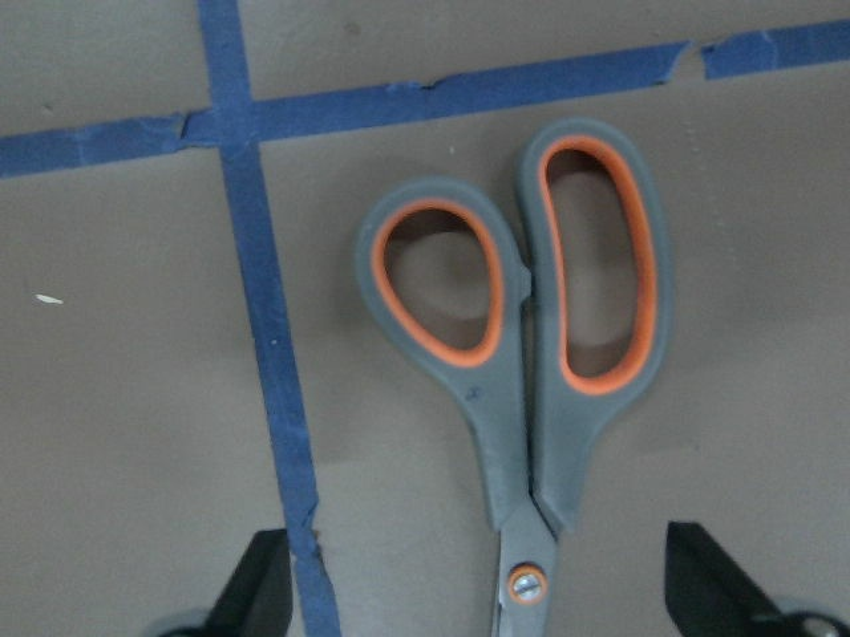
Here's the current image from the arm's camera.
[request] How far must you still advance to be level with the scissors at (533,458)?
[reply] 0.9 cm
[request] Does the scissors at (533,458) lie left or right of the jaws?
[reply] right
